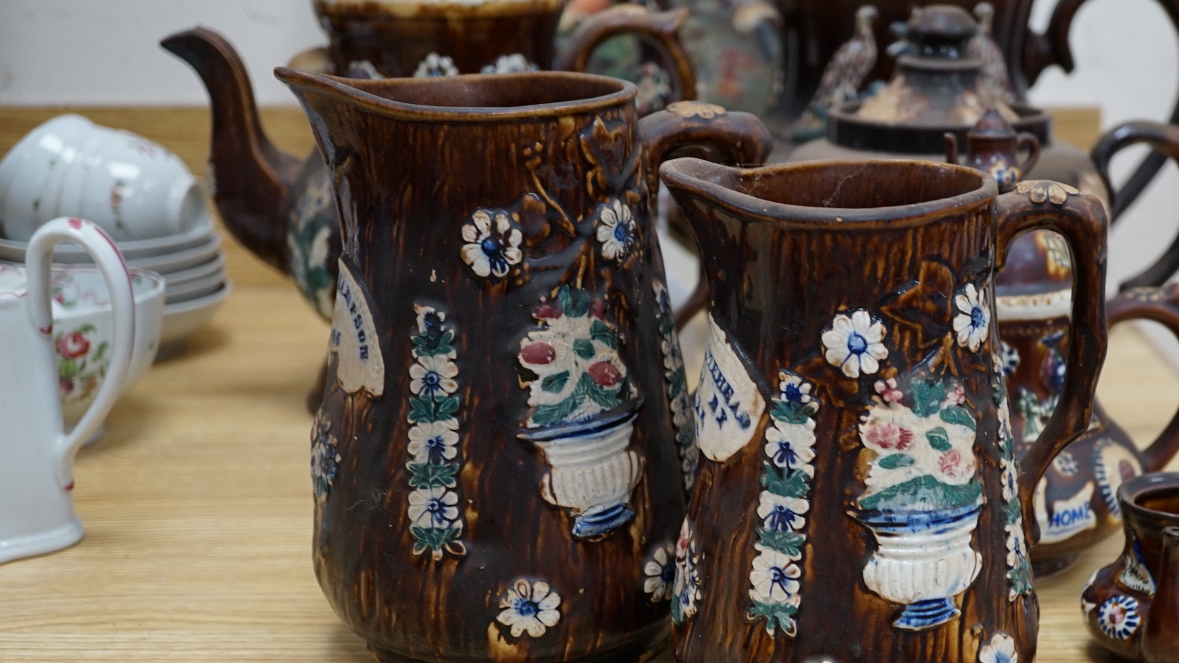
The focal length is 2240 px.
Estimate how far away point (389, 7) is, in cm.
108.3
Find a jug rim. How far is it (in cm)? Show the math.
Location: (461, 113)
Opposite edges: (276, 76), (634, 97)
Size in the image = √((634 − 276)² + (97 − 76)²) = 359 px
Physical size ≈ 13.1 cm
Distance = focal length × physical size ÷ size in the image = 2240 × 13.1 ÷ 359 = 81.7 cm
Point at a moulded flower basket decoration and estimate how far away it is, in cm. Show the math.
Location: (921, 498)
Opposite edges: (921, 377), (921, 628)
Size in the image = 628 − 377 = 251 px
Physical size ≈ 9.0 cm
Distance = focal length × physical size ÷ size in the image = 2240 × 9.0 ÷ 251 = 80.3 cm
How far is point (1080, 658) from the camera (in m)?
0.939
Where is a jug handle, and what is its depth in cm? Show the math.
Location: (1084, 307)
Opposite edges: (1035, 535), (1059, 182)
Size in the image = √((1059 − 1035)² + (535 − 182)²) = 354 px
Physical size ≈ 13.2 cm
Distance = focal length × physical size ÷ size in the image = 2240 × 13.2 ÷ 354 = 83.5 cm
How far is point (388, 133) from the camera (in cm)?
81.8
